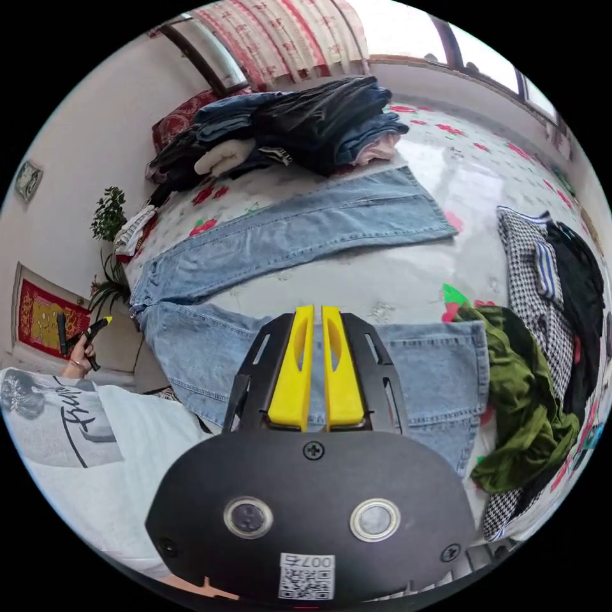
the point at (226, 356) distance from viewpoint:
28.6 centimeters
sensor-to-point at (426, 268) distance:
24.5 centimeters
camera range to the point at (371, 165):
35.1 centimeters
